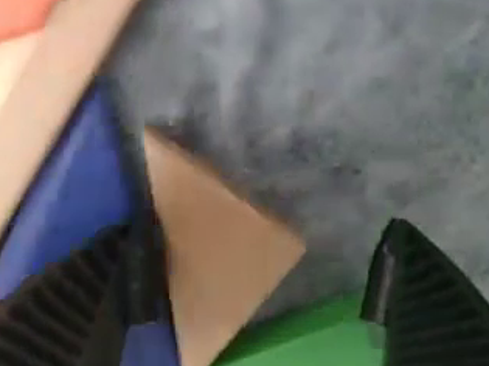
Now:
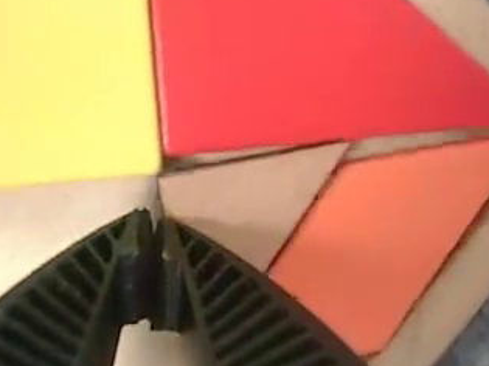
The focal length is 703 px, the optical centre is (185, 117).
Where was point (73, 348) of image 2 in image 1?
on the gripper
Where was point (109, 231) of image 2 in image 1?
on the gripper
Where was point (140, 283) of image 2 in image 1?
on the gripper
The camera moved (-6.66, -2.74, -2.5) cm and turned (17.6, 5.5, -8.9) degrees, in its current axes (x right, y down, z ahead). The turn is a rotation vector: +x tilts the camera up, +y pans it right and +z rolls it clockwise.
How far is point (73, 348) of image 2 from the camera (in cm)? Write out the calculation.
Match in image 1: it moves with the camera, so can't triangulate
Depth by eye ≈ 9.4 cm
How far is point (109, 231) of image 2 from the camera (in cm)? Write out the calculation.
Match in image 1: it moves with the camera, so can't triangulate
Depth by eye ≈ 11.7 cm
